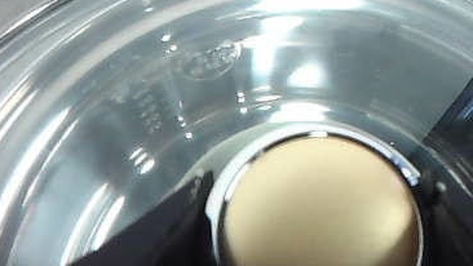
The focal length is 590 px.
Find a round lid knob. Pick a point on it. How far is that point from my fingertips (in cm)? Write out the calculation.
Where the fingertips would meet: pixel (317, 188), depth ≈ 13.3 cm
Round lid knob: pixel (321, 240), depth ≈ 10.8 cm
Ahead = object depth - fingertip depth = 10.8 - 13.3 = -2.5 cm
Right of the fingertips ≈ 0.1 cm
Down from the fingertips ≈ 0.4 cm
Straight-line distance = √(ahead² + right² + down²) = √((-2.5)² + 0.1² + 0.4²) = 2.5 cm
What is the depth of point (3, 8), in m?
0.374
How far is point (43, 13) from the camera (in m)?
0.178
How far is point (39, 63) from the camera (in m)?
0.179
